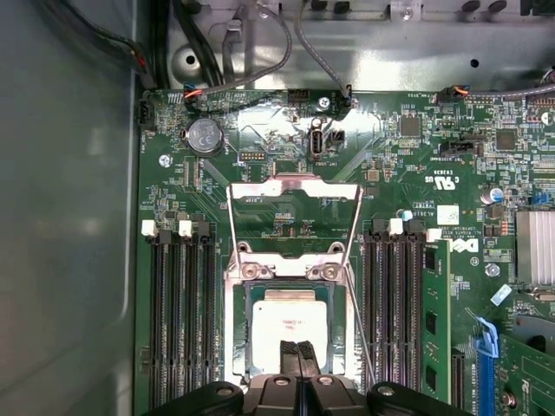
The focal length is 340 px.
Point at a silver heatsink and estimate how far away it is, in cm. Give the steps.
Location: (534, 225)
Endpoints: (535, 211), (535, 286)
Size in the image = 286 - 211 = 75 px
Actual size ≈ 4.2 cm
Depth = focal length × actual size / size in the image = 340 × 4.2 / 75 = 19.0 cm
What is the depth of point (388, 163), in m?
0.205
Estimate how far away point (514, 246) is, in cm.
20.3
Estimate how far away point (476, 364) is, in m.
0.200
